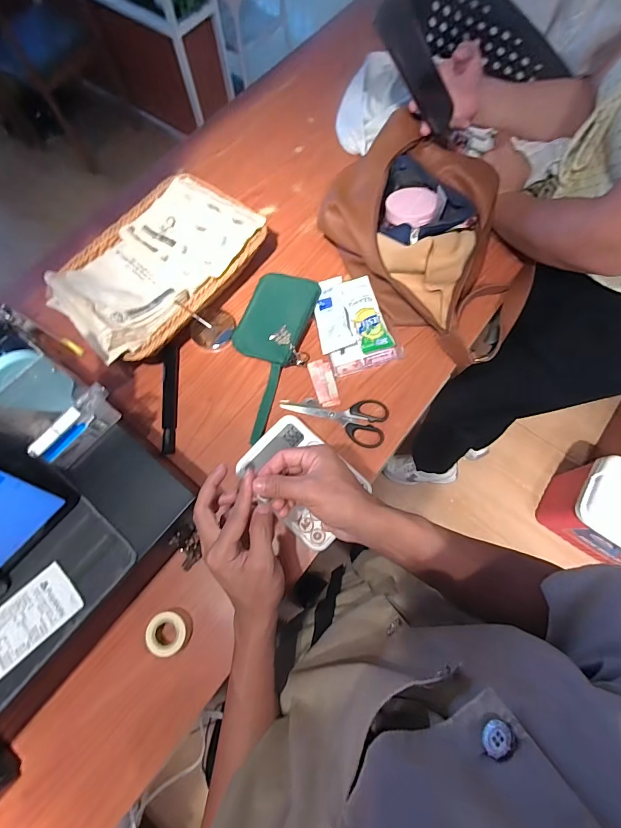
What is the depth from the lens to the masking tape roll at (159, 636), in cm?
44.5
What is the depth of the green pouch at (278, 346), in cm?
55.4
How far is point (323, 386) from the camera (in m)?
0.544
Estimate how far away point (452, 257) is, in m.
0.496
